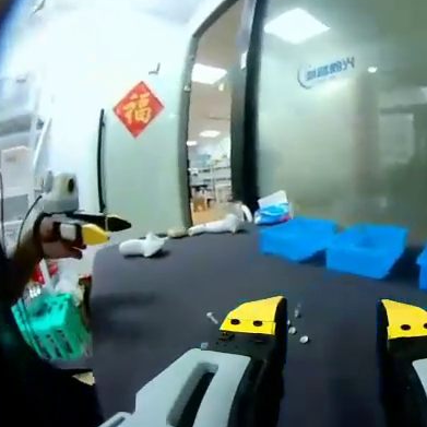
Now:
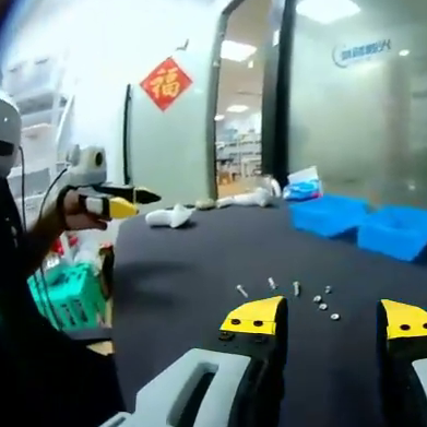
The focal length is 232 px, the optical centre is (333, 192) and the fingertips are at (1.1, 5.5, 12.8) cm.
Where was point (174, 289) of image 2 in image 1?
[149, 319]
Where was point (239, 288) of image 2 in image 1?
[210, 316]
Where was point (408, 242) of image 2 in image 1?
[378, 261]
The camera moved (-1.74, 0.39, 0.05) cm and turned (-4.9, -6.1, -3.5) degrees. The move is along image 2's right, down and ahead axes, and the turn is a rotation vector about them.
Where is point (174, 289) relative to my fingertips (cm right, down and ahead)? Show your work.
Match in image 1: (149, 319)
Lens distortion: too large to triangulate
Depth: about 23.6 cm
Right of the camera: about -21.4 cm
Down from the camera: about 13.1 cm
Offset = (right, down, depth) - fingertips = (-21.4, 13.1, 23.6) - (1.1, 5.5, 12.8) = (-22.5, 7.6, 10.8) cm
If I closed now, would that point be between the fingertips? no
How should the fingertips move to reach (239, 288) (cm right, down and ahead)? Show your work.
Match in image 1: (210, 316)
Lens distortion: too large to triangulate
Depth: about 26.1 cm
Right of the camera: about -12.0 cm
Down from the camera: about 12.4 cm
Offset = (right, down, depth) - fingertips = (-12.0, 12.4, 26.1) - (1.1, 5.5, 12.8) = (-13.1, 6.9, 13.3) cm
If I closed now, would that point be between the fingertips? no
